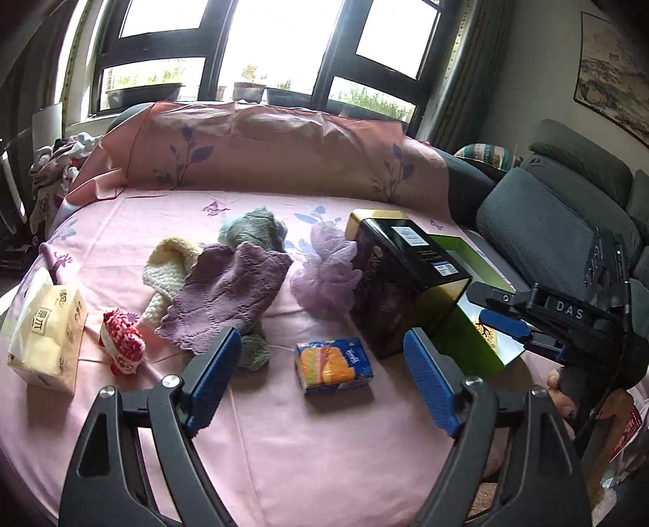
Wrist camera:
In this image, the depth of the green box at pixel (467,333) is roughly 26 centimetres.
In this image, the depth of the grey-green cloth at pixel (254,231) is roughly 28 centimetres.
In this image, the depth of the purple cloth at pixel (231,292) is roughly 24 centimetres.
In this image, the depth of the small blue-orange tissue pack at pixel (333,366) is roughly 23 centimetres.
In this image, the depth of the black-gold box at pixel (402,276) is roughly 24 centimetres.
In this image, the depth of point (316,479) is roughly 16 centimetres.
